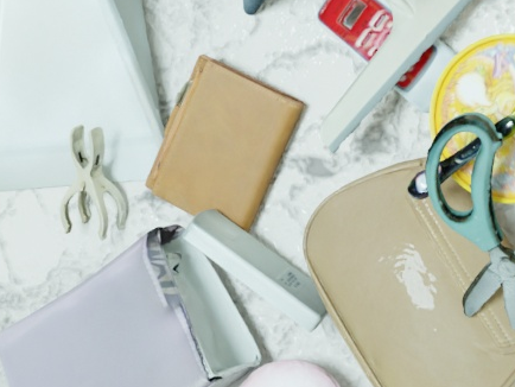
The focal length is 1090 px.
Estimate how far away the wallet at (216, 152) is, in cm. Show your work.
Edge pixels: (251, 77), (190, 214)
Physical size across the line of sight ~ 12.9 cm
Size in the image = sqrt((251 - 190)**2 + (214 - 77)**2) = 150 px
Distance = focal length * physical size / size in the image = 1090 * 12.9 / 150 = 93.7 cm
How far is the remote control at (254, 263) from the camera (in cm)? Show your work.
Edge pixels: (192, 219), (325, 314)
Physical size across the line of sight ~ 13.4 cm
Size in the image = sqrt((325 - 192)**2 + (314 - 219)**2) = 163 px
Distance = focal length * physical size / size in the image = 1090 * 13.4 / 163 = 89.6 cm
